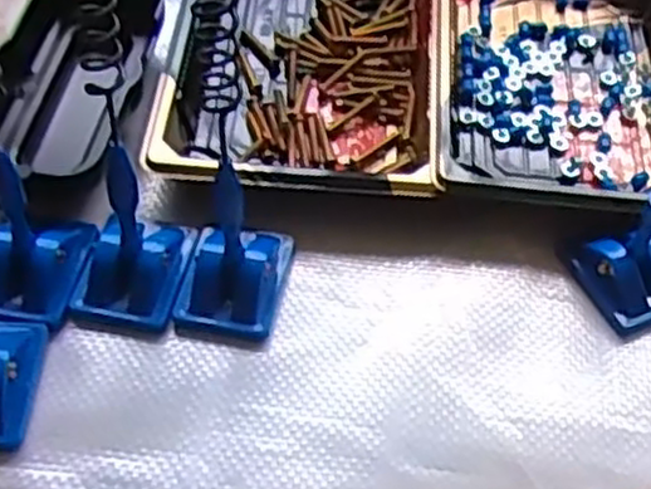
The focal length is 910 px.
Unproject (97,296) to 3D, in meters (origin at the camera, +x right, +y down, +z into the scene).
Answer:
(-0.078, 0.018, 0.319)

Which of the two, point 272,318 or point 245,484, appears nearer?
point 245,484

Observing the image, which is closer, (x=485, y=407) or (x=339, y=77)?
(x=485, y=407)

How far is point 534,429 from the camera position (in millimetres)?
292

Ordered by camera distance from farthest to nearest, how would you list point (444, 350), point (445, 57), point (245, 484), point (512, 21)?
point (512, 21), point (445, 57), point (444, 350), point (245, 484)

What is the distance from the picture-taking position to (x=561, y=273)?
33.3cm

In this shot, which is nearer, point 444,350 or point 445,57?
point 444,350

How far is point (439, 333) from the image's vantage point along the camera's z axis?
31.5 centimetres

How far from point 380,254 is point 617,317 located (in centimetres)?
8.9

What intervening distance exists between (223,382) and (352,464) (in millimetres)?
53

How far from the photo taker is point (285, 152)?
366 mm

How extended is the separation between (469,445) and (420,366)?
0.033m

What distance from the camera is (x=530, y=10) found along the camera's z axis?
0.421 meters

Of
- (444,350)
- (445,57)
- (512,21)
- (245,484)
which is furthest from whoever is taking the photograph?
(512,21)

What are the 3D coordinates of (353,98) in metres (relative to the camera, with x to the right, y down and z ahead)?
(0.012, -0.062, 0.387)

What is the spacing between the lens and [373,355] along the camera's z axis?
1.018 feet

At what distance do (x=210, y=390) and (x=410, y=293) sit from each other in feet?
0.258

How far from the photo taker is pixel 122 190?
1.005 feet

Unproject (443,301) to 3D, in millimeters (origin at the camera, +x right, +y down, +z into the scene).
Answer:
(42, 20, 324)

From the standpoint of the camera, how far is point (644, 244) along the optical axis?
1.040ft

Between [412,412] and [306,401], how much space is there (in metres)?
0.036

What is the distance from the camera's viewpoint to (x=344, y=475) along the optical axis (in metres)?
0.282

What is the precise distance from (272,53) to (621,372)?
0.661ft
